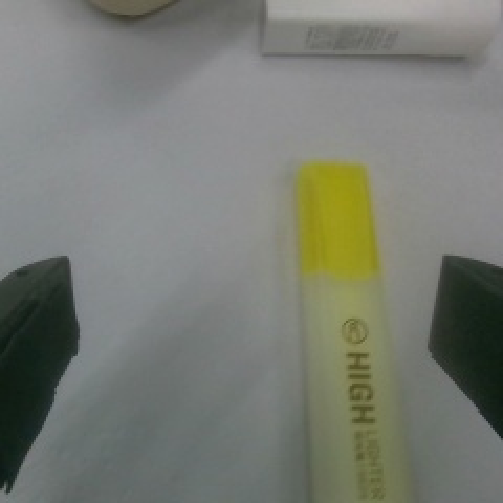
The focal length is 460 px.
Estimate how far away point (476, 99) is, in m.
0.183
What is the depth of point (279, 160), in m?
0.167
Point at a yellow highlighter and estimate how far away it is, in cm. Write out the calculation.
Position in the image: (355, 430)
Edge pixels: (305, 335), (387, 331)
Span in the image = sqrt((387 - 305)**2 + (335 - 331)**2) = 82 px
Physical span ~ 2.4 cm
Depth = focal length * physical span / span in the image = 460 * 2.4 / 82 = 13.5 cm
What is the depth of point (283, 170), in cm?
16.6
